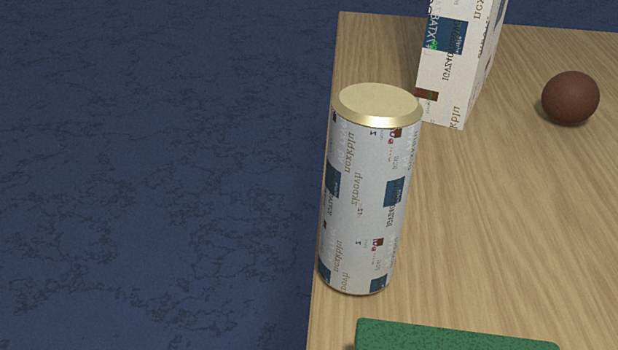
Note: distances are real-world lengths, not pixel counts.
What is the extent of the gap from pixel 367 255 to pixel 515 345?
99mm

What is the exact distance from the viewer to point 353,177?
1.053 ft

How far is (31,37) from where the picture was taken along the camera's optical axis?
2.461 m

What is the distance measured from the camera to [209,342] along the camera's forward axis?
44.73 inches

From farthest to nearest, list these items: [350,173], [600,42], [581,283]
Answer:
[600,42] > [581,283] > [350,173]

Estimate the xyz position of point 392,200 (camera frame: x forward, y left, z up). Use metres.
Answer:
(0.331, -0.049, -0.015)

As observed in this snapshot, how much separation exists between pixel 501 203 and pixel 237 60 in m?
2.027

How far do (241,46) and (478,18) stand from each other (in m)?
2.096

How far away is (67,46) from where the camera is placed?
2400mm

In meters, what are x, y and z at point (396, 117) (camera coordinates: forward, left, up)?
(0.303, -0.048, 0.031)

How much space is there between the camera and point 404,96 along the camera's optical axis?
325 millimetres

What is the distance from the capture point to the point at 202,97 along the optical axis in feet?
6.770

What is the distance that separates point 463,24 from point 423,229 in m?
0.210

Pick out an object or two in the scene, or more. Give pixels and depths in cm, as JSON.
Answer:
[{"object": "can", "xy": [366, 184], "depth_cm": 32.1}]

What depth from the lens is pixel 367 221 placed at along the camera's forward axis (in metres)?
0.335

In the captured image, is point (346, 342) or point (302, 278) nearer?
point (346, 342)

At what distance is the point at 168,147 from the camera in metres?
1.756

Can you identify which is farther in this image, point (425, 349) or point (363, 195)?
point (363, 195)
